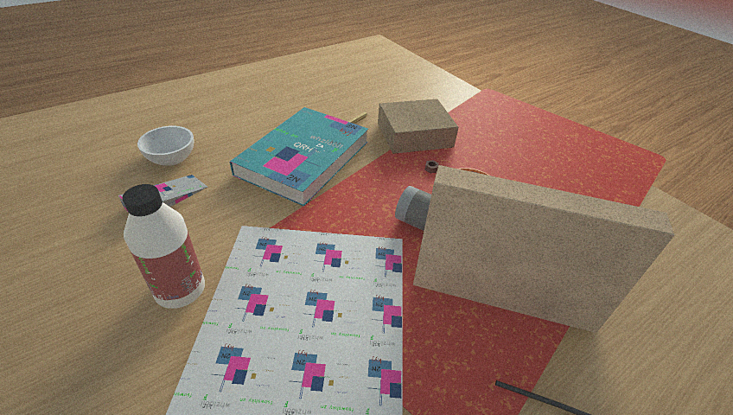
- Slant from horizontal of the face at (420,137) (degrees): 90 deg
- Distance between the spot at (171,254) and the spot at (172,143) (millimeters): 323 mm
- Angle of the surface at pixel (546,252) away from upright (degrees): 0 deg
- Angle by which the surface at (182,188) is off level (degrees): 13 deg
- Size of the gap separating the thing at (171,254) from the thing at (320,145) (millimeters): 156 mm
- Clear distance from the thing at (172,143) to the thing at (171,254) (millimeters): 196 mm
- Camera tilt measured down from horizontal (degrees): 43 deg
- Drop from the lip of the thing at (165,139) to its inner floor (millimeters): 29 mm
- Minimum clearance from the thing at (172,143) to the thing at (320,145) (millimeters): 74 mm
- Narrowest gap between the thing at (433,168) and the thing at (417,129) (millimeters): 40 mm
